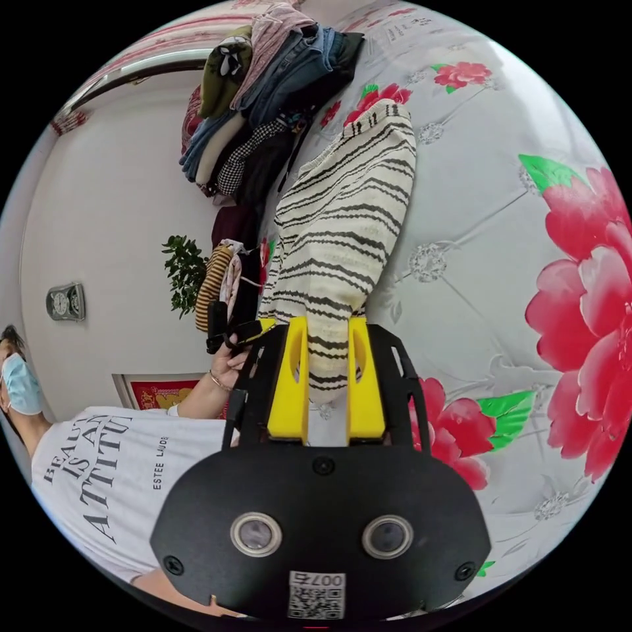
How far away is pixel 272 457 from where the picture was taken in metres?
0.046

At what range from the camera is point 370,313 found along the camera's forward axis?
0.184 m

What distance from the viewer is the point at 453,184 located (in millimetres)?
99

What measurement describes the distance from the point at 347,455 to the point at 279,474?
0.067 feet

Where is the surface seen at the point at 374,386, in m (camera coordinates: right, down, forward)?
(0.024, 0.027, 0.074)

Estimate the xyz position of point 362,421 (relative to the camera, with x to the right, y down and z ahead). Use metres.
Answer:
(0.016, 0.037, 0.062)

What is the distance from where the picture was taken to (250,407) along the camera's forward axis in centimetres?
6.7

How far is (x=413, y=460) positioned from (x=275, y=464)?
4.2cm

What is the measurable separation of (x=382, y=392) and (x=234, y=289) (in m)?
0.729

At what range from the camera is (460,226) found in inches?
3.95

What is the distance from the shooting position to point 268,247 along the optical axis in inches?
25.61

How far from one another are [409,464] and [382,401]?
29 millimetres

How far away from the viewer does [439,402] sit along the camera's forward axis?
114 mm

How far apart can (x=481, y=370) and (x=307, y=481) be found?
4.85 inches

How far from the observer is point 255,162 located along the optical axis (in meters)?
0.551

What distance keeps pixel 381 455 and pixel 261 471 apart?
0.117 feet

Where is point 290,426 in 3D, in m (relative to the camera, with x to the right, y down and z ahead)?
(-0.010, 0.038, 0.061)

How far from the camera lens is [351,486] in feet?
0.126
